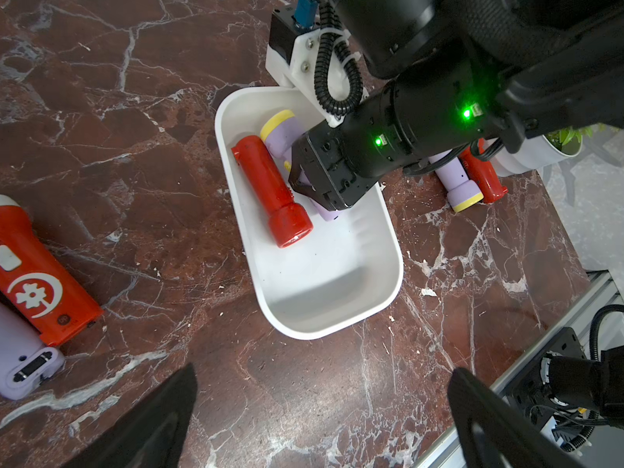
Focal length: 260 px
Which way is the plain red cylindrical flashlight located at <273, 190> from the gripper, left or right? left
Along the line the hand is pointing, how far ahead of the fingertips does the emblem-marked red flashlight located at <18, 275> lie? roughly 9.9 cm
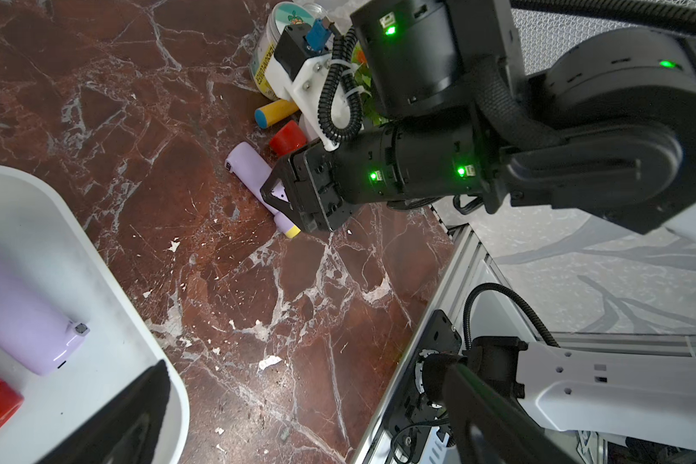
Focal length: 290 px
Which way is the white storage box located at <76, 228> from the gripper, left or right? left
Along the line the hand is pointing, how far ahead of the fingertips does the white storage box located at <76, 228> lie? roughly 12.1 cm
